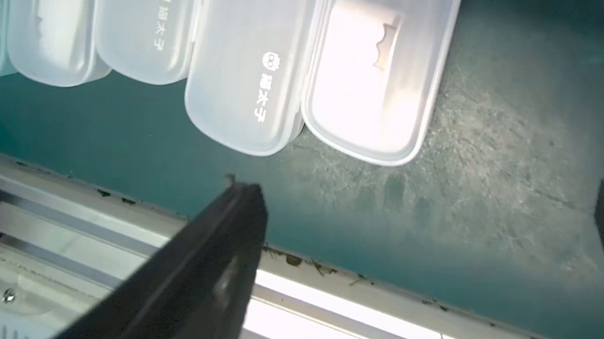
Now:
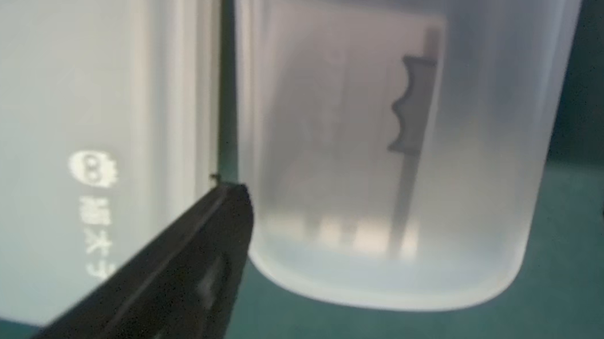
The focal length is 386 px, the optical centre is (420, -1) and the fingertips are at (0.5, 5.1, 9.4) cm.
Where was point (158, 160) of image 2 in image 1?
[296, 60]
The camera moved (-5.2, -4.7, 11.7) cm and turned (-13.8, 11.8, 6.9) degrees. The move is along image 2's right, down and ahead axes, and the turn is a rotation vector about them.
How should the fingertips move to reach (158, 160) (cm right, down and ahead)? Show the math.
Same point in image 1: (296, 60)
Lens distortion: small
Without the rotation = (296, 60) rotated by (13.8, -11.8, -6.9) degrees = (207, -12)
Disparity in y = -12 - 160 = -172 px
Pixels from centre = -12 - (-1) = -11 px
Depth = (focal length * move down - pixels from centre * move ahead) / disparity = (386 * (-4.7) - (-11) * 11.7) / (-172) = (-1814.2 - (-128.7)) / (-172) = -1685.5 / (-172) = 9.8 cm
Right of the camera: about -6.7 cm
Down from the camera: about 3.8 cm
From the fingertips = (right, down, depth) - fingertips = (-6.7, 3.8, 9.8) - (0.5, 5.1, 9.4) = (-7.2, -1.3, 0.4) cm
Between the fingers? no
